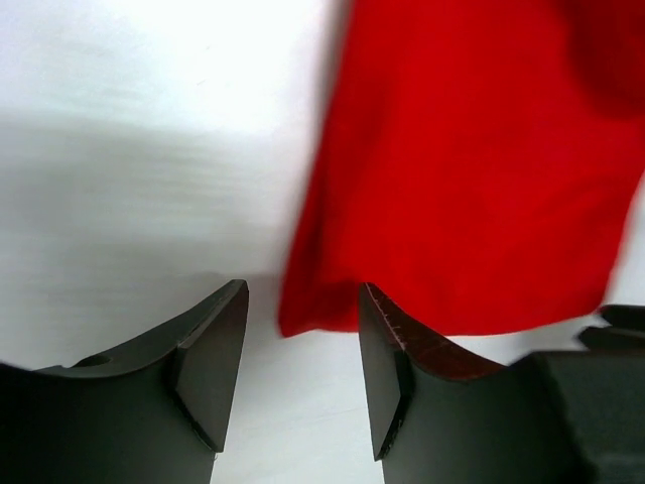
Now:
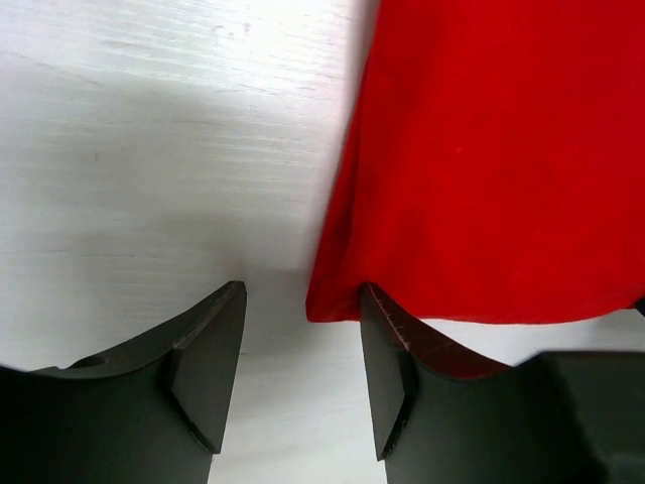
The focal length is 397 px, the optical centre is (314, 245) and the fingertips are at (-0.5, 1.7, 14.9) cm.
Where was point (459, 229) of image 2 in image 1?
[408, 249]
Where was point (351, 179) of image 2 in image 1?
[315, 206]
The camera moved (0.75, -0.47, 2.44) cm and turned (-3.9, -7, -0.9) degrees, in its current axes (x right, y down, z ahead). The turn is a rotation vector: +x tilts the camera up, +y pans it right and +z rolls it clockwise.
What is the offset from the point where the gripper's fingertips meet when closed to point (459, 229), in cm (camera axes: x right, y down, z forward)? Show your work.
Same point in image 1: (408, 249)
Lens distortion: small
Corrected for the turn = (408, 249) rotated by (3.9, 7, 0.9) degrees = (461, 223)
Disparity in y = 223 - 229 = -6 px, too small to triangulate
Depth ~ 16.4 cm
Right of the camera = (x - centre x) * depth / focal length = (459 - 314) * 16.4 / 397 = 6.0 cm
Down from the camera = (y - centre y) * depth / focal length = (229 - 245) * 16.4 / 397 = -0.7 cm
From the fingertips = (right, down, depth) - fingertips = (6.0, -0.7, 16.4) - (-0.5, 1.7, 14.9) = (6.5, -2.4, 1.5) cm
Between the fingers? no
